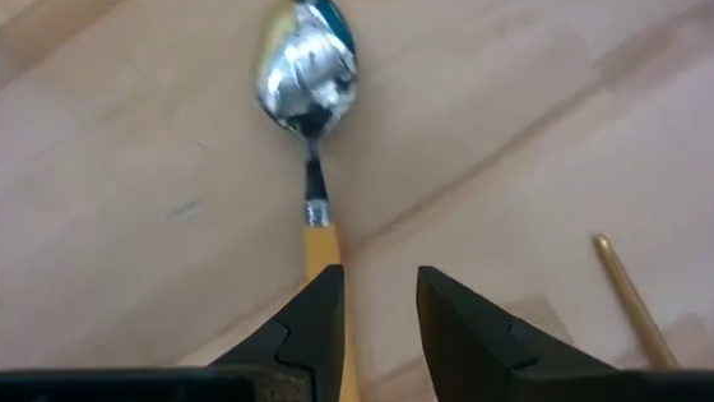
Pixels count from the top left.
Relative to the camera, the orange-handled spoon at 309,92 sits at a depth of 16.1 cm.
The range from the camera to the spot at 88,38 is 17.3 cm.
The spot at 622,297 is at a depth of 17.6 cm.
